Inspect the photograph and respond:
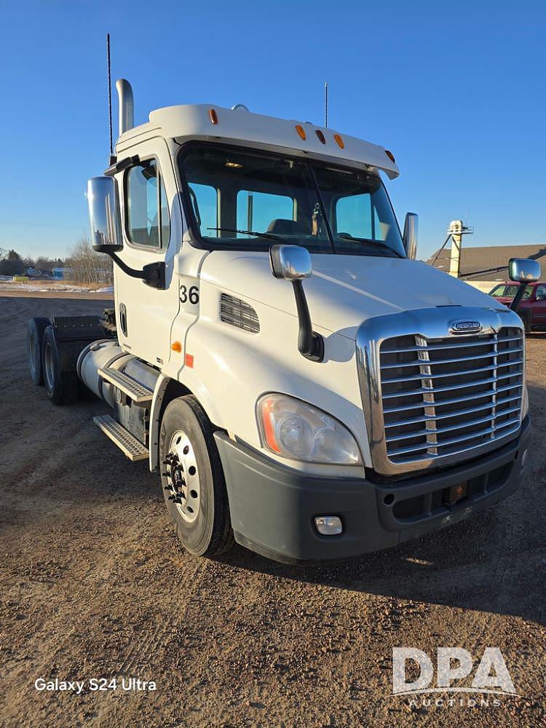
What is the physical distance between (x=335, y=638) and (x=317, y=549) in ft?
1.74

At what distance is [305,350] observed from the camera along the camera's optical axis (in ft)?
8.59

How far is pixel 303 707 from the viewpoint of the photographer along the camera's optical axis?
7.34 ft

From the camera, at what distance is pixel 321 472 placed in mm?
2527

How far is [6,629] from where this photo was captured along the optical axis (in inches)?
106

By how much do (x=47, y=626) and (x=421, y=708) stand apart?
192cm

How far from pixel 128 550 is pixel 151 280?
1.94 m

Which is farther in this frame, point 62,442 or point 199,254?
point 62,442

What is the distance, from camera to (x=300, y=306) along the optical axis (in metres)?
2.54

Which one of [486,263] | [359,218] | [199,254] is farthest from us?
[486,263]

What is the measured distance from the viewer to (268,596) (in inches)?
118

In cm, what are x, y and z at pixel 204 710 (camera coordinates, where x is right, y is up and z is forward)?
(-30, -151, 221)

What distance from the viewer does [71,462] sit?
5035 mm

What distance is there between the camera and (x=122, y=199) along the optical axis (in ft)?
14.8

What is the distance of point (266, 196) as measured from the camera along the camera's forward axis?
3822mm

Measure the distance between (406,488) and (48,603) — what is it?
2.11 metres

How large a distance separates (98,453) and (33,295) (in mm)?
35297

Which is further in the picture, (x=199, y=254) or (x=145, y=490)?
(x=145, y=490)

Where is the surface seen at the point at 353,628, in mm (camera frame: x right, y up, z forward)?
(436, -1435, 2752)

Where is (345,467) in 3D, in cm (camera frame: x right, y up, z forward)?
(36, -52, 254)

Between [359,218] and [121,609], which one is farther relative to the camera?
[359,218]

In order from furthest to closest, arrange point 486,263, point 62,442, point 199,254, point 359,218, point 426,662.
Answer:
point 486,263
point 62,442
point 359,218
point 199,254
point 426,662

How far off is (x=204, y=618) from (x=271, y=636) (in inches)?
15.4
